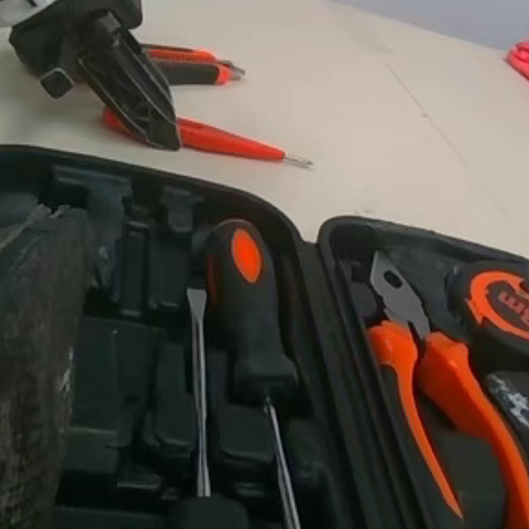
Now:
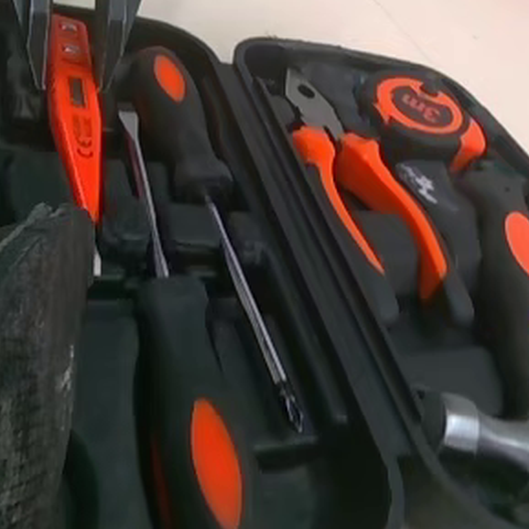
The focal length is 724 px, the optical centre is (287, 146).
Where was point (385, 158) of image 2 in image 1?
[474, 366]
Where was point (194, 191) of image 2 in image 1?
[254, 390]
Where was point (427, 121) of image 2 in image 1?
[526, 326]
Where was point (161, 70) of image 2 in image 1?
[239, 245]
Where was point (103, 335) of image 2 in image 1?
out of view
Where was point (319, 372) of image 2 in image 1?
out of view
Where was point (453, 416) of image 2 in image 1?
out of view
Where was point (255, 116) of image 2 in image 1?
[332, 305]
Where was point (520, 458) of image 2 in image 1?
out of view
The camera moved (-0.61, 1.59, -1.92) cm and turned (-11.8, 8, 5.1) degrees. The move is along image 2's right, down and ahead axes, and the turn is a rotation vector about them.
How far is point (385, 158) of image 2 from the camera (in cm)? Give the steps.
In image 1: (474, 366)
Lens distortion: small
Corrected for the turn = (474, 366) rotated by (11.8, -8, -5.1) degrees = (375, 195)
Parallax in y = 195 - 158 = 37 px
Pixels from centre = 195 - 146 = 49 px
Depth = (focal length * move down - pixels from centre * move ahead) / parallax = (724 * 1.59 - 49 * (-1.92)) / 37 = (1151.16 - (-94.08)) / 37 = 1245.24 / 37 = 33.7 cm
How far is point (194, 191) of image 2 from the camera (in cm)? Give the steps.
In image 1: (254, 390)
Lens distortion: small
Corrected for the turn = (254, 390) rotated by (11.8, -8, -5.1) degrees = (170, 241)
Parallax in y = 241 - 191 = 50 px
Pixels from centre = 241 - 146 = 95 px
Depth = (focal length * move down - pixels from centre * move ahead) / parallax = (724 * 1.59 - 95 * (-1.92)) / 50 = (1151.16 - (-182.4)) / 50 = 1333.56 / 50 = 26.7 cm
